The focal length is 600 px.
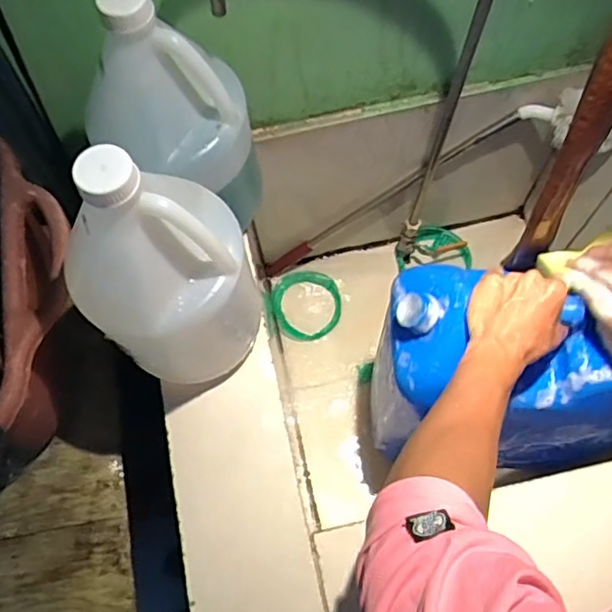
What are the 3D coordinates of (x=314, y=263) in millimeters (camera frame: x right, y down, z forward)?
(17, -78, 1107)

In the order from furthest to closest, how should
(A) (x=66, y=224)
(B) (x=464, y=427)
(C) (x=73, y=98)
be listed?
(C) (x=73, y=98) > (A) (x=66, y=224) > (B) (x=464, y=427)

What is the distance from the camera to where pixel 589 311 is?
57.0cm

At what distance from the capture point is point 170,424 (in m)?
0.623

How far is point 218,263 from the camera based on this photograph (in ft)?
1.574

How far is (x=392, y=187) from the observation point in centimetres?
96.6

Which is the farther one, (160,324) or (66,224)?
(66,224)

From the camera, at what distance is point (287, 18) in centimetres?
62.3

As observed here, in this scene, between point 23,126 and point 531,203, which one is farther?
point 531,203

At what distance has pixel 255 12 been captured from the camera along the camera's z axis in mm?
606

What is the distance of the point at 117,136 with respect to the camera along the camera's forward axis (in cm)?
53.9

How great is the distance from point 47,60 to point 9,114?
0.248 ft

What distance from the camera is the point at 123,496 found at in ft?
2.200

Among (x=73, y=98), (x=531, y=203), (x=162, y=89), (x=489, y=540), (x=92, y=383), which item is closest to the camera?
(x=489, y=540)

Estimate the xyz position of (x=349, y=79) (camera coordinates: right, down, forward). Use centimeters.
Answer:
(5.4, -27.8, 73.2)

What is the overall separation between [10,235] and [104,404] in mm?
233

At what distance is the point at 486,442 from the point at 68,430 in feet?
1.545

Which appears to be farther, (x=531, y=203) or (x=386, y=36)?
(x=531, y=203)

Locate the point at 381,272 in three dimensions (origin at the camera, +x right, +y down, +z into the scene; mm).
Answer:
(142, -63, 1119)

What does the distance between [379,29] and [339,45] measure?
4.7 centimetres

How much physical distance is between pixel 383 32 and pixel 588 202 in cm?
39.4

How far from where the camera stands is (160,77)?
50.5cm

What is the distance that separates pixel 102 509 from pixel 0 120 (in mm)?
434
